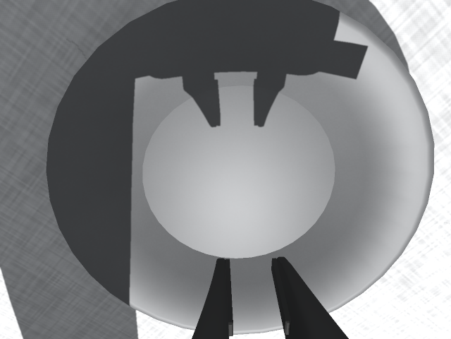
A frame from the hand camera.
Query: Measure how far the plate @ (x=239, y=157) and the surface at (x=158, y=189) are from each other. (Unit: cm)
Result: 4.1
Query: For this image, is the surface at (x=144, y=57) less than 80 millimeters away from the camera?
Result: No
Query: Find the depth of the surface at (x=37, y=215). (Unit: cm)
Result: 17.4
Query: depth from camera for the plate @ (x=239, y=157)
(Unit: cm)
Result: 15.8
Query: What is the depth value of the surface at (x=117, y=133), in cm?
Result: 14.5
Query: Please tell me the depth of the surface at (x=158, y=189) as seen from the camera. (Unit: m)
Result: 0.164
